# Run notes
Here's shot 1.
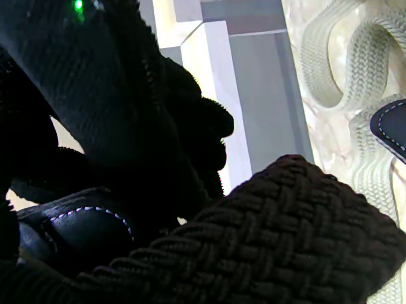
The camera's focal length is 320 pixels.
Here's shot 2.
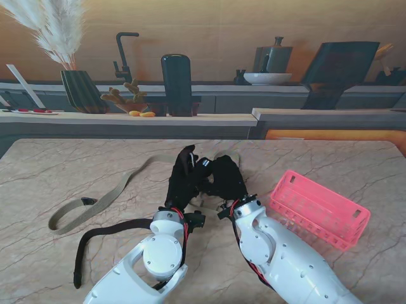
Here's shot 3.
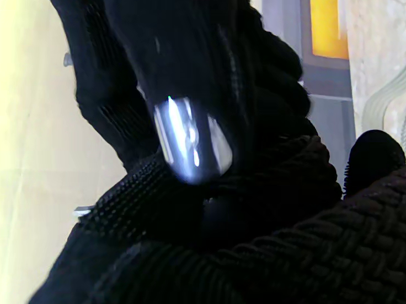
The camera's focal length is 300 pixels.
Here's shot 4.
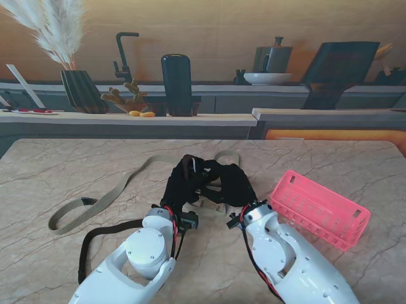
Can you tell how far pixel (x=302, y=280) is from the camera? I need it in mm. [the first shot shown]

81 mm

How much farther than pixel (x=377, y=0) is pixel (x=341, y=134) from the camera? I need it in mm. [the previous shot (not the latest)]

74 mm

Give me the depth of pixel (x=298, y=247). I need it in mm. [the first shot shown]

85 mm

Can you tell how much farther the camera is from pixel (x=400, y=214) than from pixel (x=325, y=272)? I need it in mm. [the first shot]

232 mm

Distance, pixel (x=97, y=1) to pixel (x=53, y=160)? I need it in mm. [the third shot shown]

372 mm

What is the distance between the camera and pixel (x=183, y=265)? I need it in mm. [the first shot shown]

79 mm

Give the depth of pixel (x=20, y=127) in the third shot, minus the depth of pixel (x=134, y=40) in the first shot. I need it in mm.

379 mm

